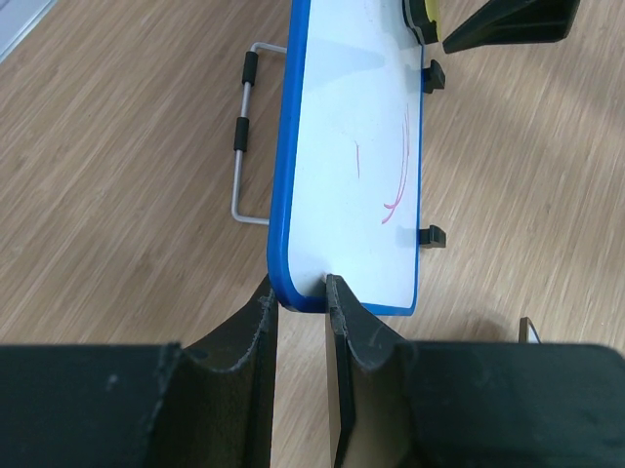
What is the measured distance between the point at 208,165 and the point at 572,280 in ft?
1.151

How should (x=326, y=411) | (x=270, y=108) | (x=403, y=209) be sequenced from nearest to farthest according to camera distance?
(x=403, y=209)
(x=326, y=411)
(x=270, y=108)

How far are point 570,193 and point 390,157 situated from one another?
25.9cm

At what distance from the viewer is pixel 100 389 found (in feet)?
0.103

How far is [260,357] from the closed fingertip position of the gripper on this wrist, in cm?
5.9

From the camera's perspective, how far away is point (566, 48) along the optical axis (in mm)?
413

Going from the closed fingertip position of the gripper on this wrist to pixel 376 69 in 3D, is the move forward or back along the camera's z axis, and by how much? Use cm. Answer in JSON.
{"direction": "forward", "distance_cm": 6.0}

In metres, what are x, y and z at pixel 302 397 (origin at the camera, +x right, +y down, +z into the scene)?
(-0.008, 0.121, 0.287)

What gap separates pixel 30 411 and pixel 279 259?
9.0cm

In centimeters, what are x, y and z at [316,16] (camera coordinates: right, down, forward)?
(0.1, -8.3, 14.3)

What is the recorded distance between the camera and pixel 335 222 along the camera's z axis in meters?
0.155

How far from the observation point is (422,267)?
327 mm

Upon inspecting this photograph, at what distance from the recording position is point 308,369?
0.291 m

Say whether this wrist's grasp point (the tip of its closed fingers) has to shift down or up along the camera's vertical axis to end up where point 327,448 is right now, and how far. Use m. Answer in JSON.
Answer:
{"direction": "down", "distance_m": 0.141}

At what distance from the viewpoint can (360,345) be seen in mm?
81

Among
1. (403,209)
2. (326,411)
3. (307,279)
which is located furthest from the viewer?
(326,411)

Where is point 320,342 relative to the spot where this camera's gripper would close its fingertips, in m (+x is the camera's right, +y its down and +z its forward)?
(0.009, 0.064, 0.147)

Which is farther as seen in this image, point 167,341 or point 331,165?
point 167,341

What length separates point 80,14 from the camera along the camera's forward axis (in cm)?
29.0

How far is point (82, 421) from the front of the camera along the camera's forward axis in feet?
0.098

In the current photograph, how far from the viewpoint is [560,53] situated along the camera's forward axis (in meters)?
0.409

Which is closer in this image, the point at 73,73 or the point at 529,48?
the point at 73,73

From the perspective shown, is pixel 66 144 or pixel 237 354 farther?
pixel 66 144

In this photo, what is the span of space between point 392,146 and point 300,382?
18.3 cm

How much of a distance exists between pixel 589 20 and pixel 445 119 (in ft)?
0.787

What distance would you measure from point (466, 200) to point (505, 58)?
0.165 metres

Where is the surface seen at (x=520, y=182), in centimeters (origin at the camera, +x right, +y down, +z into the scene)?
(19.9, -5.2, 36.8)
